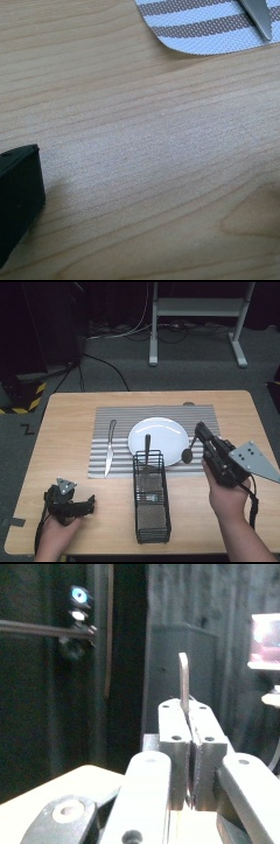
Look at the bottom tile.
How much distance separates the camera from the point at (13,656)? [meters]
1.232
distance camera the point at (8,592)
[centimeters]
119.0
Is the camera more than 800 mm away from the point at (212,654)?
yes
